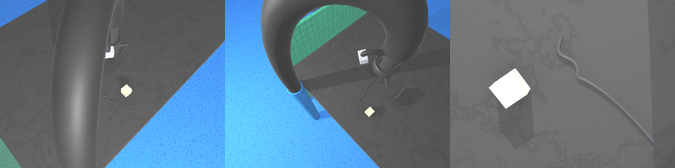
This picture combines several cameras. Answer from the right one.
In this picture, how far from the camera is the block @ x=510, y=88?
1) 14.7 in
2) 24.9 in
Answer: 1
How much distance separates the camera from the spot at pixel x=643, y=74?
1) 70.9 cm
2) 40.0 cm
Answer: 2
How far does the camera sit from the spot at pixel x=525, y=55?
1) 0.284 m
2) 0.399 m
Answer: 2
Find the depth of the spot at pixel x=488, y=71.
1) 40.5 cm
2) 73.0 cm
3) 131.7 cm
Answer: 1
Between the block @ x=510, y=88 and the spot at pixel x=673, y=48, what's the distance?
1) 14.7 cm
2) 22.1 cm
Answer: 2
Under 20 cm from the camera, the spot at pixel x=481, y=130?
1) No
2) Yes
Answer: 1
